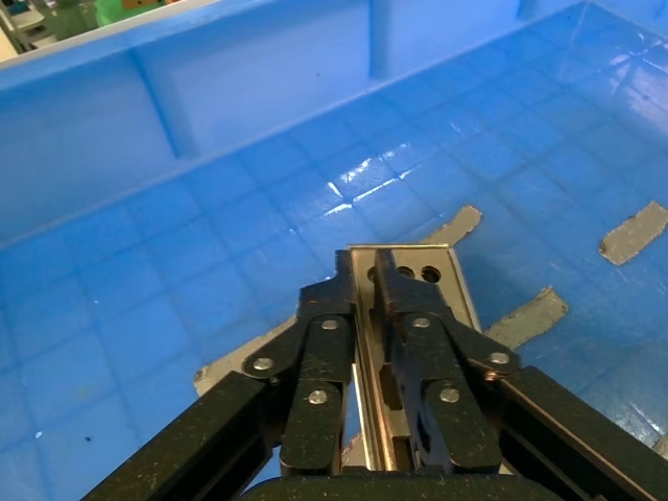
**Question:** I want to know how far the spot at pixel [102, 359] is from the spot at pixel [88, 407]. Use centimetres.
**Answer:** 1.9 centimetres

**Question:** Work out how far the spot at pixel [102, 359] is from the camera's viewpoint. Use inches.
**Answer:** 7.2 inches

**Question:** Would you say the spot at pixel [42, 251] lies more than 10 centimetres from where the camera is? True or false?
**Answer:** True

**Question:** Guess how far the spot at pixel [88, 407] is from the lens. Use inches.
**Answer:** 6.7 inches

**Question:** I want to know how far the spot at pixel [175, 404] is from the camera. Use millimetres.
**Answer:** 171 millimetres

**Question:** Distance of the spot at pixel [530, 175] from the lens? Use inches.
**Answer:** 9.1 inches

